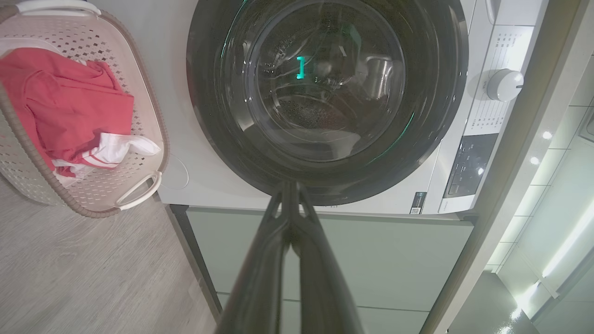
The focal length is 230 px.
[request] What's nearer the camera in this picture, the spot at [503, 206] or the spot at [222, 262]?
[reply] spot at [503, 206]
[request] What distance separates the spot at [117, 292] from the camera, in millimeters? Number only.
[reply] 561
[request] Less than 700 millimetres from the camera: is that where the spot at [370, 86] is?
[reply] Yes
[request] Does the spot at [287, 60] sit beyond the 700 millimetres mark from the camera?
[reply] No
